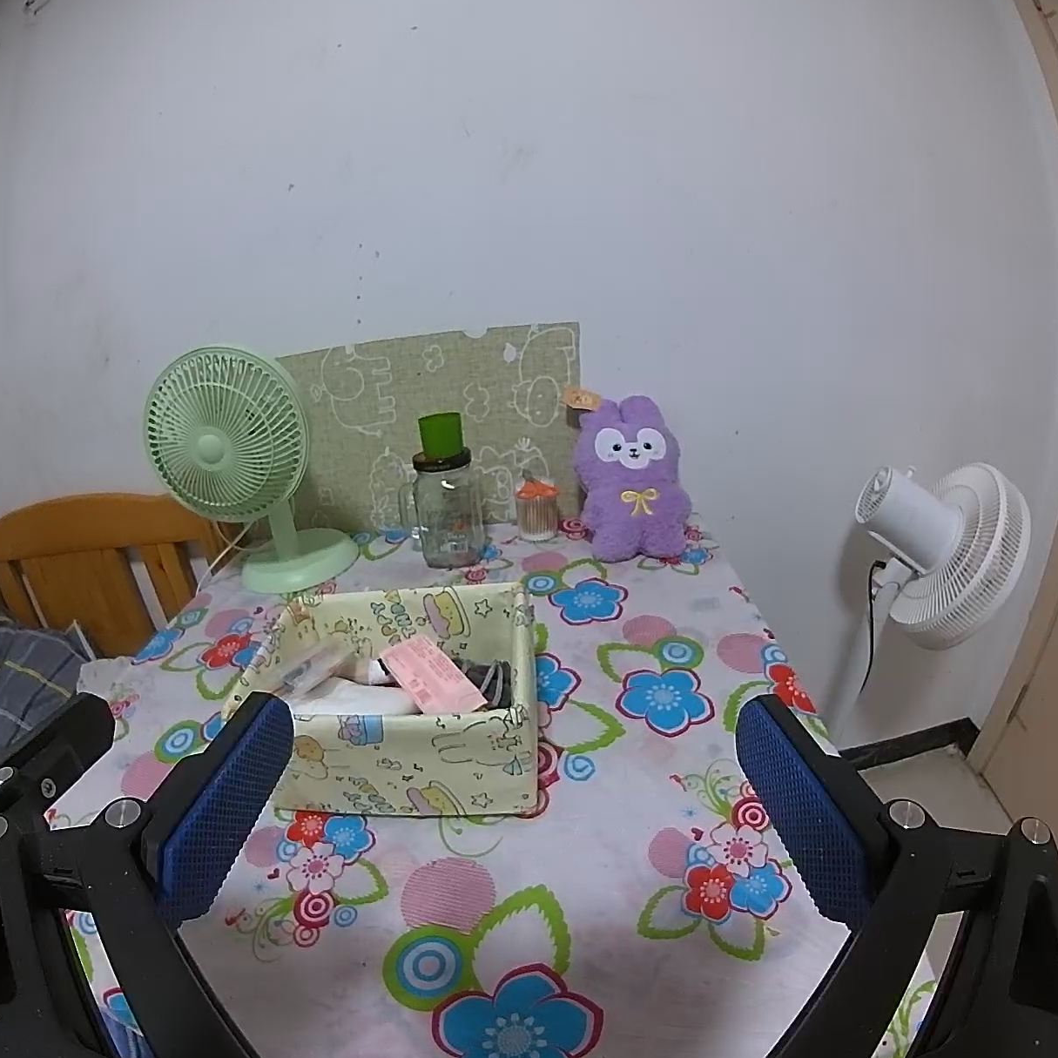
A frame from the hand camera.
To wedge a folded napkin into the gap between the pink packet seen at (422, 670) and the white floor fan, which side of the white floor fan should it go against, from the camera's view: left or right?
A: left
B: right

A

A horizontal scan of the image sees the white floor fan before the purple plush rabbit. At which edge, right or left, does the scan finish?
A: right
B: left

B

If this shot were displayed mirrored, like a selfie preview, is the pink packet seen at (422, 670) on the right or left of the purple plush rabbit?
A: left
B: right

B

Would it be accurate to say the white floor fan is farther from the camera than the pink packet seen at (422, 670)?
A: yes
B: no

A

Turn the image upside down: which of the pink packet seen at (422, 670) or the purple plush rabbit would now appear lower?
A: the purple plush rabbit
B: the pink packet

A

